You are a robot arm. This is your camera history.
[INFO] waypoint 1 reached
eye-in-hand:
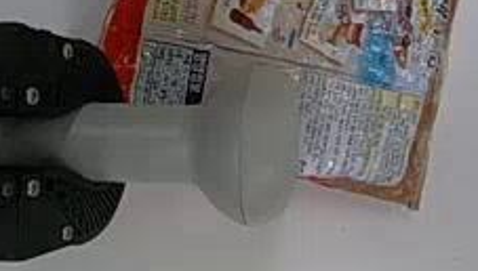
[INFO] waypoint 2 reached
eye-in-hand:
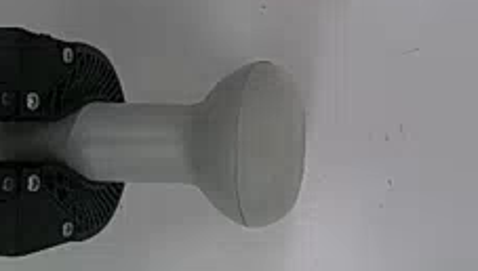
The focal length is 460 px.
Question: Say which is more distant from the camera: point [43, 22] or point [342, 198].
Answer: point [342, 198]

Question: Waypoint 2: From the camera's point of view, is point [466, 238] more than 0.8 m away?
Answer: nope

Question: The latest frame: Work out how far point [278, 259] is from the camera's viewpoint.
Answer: 0.276 m

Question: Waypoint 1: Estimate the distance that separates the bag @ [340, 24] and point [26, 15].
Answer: 0.174 m

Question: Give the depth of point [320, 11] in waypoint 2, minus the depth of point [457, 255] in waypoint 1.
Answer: -0.082 m

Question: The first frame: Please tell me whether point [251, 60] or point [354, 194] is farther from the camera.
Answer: point [354, 194]

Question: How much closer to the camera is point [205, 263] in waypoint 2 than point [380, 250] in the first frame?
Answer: 0.069 m

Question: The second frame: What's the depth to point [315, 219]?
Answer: 0.281 m

